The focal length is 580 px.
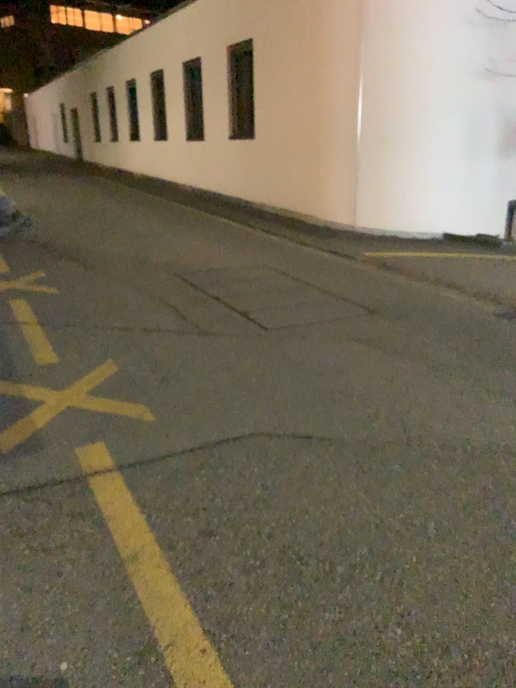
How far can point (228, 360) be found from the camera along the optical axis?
4129 millimetres

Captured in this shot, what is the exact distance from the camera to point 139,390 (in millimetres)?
3611

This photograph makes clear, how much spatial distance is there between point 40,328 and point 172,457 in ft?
7.58

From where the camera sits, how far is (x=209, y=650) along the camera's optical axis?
5.98ft

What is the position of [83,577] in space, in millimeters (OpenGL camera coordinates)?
(-629, -875, -2092)

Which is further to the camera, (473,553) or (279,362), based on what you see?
(279,362)

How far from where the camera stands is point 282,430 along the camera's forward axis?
3.19 m

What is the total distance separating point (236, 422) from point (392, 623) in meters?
1.53

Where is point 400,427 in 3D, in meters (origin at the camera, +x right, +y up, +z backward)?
(0.81, -0.51, -3.24)

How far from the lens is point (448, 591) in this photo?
2068 millimetres

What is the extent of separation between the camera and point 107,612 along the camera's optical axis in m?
1.95

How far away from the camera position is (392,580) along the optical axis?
2.12m

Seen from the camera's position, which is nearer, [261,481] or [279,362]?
[261,481]

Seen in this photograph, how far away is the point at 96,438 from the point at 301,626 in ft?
5.12

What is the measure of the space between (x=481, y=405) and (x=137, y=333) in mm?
2603

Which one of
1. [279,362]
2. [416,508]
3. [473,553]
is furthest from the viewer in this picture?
[279,362]

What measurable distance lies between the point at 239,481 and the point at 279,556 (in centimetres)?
55

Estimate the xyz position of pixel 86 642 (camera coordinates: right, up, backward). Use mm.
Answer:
(-544, -974, -1839)

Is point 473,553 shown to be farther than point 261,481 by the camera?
No

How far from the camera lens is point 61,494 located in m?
2.57

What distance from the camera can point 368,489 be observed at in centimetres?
267

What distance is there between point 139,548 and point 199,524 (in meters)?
0.27

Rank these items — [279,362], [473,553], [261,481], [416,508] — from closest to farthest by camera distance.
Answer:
[473,553] → [416,508] → [261,481] → [279,362]
